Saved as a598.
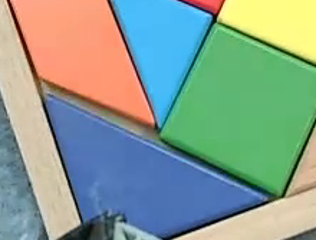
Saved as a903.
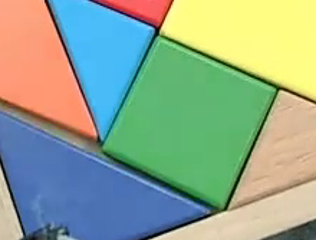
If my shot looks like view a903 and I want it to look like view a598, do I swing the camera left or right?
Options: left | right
left

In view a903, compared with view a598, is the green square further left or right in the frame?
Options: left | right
left

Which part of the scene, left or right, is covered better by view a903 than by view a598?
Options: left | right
right

